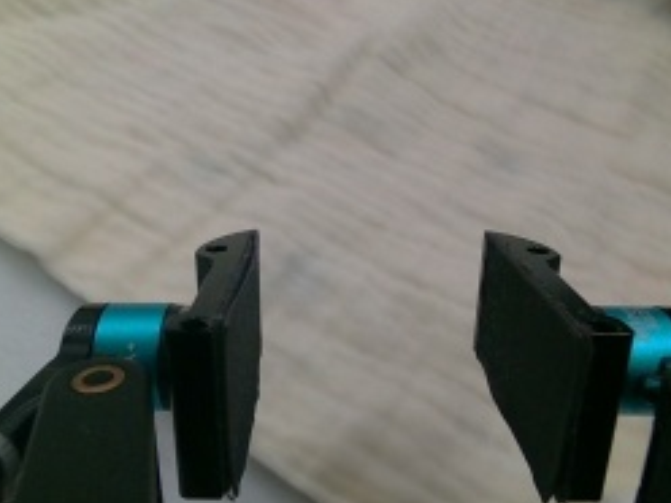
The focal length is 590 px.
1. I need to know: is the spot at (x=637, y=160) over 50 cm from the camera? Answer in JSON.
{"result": false}
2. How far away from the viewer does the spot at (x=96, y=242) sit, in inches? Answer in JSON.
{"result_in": 6.1}
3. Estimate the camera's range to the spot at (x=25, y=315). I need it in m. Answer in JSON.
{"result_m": 0.139}
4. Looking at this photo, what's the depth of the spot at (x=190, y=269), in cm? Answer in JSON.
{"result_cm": 15.4}
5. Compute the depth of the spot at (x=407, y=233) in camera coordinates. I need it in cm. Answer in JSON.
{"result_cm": 17.1}
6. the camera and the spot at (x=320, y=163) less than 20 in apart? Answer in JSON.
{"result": true}
